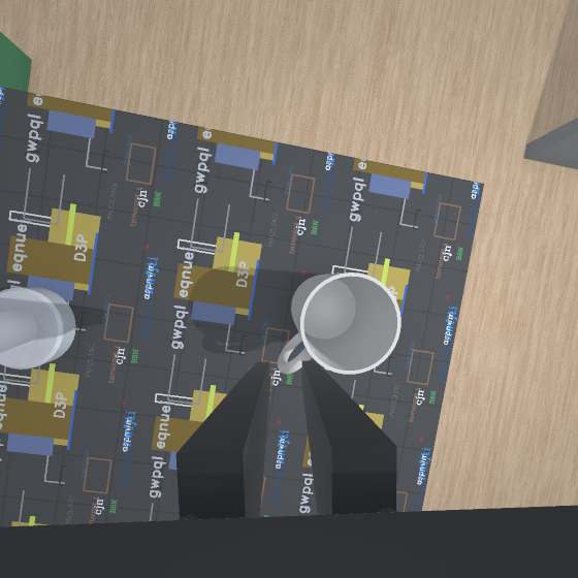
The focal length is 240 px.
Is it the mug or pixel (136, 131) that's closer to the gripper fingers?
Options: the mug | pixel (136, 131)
the mug

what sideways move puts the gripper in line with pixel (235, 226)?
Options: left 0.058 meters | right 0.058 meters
left 0.058 meters

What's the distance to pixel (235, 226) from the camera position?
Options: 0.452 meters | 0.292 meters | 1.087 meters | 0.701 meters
0.292 meters

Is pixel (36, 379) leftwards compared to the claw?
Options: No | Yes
Yes

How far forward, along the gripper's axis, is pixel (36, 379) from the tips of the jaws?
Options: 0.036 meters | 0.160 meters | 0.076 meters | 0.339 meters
0.160 meters

